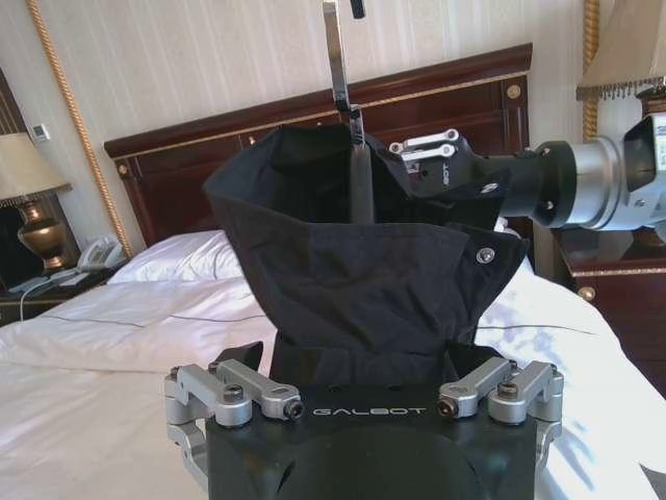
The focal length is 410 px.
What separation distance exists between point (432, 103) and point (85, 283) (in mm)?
1758

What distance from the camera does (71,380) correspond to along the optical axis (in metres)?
1.071

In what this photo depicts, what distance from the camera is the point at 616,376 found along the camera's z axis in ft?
2.289

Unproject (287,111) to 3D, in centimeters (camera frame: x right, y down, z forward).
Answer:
(-19.7, -60.6, 174.4)

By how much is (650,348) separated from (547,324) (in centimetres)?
63.9

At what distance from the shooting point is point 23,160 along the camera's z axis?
6.654ft

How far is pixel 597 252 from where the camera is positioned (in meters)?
1.203

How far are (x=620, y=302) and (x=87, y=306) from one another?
168.7 centimetres

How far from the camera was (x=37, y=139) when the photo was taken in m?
2.276

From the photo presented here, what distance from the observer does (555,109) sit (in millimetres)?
1496

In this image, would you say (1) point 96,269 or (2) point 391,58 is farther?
(1) point 96,269

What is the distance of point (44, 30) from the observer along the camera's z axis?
78.86 inches

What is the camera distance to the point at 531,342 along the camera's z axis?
2.499ft

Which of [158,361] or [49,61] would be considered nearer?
[158,361]

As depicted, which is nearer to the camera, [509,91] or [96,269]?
[509,91]

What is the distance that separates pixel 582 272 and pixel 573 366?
55.7 cm

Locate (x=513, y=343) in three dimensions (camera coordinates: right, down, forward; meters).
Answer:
(0.341, 0.169, 0.776)

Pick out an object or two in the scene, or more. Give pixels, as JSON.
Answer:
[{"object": "coat", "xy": [364, 281]}]
